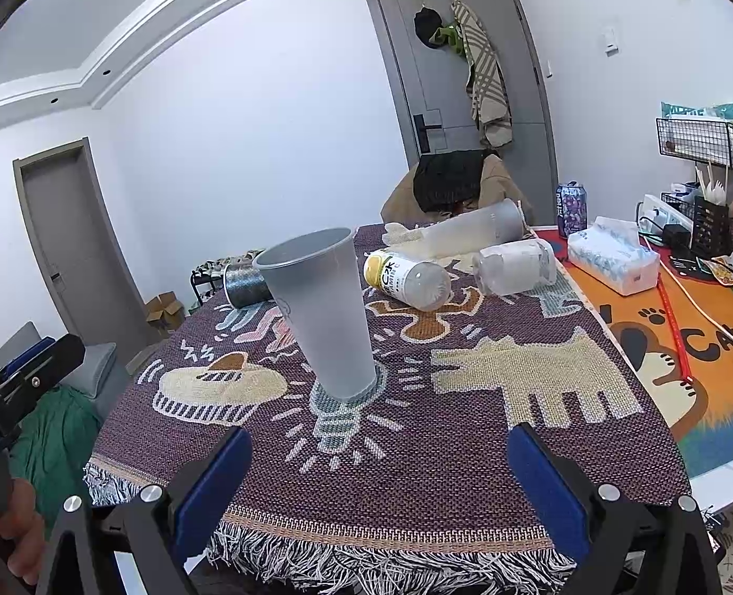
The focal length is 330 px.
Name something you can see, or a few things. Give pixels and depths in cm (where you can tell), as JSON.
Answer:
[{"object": "yellow-labelled bottle", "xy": [404, 277], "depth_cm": 40.3}, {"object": "clear jar", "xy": [516, 272]}, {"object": "tissue box", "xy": [610, 258], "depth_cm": 35.1}, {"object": "tall frosted tumbler", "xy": [472, 227], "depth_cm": 56.3}]

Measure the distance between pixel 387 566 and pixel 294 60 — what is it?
2224 mm

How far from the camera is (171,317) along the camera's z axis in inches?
95.80

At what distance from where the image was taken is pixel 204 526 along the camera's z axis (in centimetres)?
6.4

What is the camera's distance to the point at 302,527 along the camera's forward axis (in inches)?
7.27

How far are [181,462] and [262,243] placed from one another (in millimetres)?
2065

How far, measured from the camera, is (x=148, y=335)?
100.00 inches

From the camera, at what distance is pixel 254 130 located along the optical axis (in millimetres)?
1813

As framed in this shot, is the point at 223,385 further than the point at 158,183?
No

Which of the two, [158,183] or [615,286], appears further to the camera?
[158,183]

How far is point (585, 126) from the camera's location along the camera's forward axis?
1088 millimetres

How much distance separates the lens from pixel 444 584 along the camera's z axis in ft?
0.416

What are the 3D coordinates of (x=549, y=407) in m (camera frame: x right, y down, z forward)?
(0.153, 0.088, 0.226)

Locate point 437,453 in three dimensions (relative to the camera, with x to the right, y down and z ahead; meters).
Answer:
(0.054, 0.118, 0.222)

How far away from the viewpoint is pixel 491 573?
0.404ft

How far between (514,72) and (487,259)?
5.762ft

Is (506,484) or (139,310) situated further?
(139,310)

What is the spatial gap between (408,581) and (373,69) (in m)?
2.068
